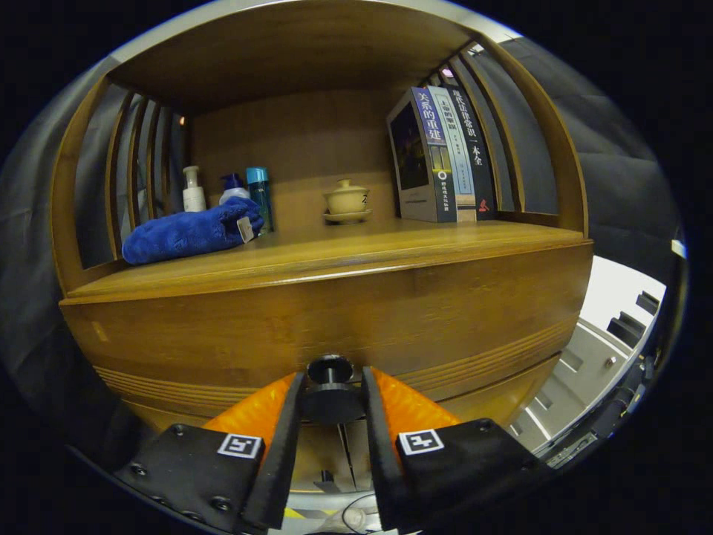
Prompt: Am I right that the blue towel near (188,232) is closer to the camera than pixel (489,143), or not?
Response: yes

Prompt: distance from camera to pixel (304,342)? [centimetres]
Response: 13.8

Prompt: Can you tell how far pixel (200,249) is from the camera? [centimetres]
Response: 23.4

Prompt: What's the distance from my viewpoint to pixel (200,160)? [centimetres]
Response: 41.1

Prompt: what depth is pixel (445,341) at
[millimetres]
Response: 156

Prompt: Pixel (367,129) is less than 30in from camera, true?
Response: yes

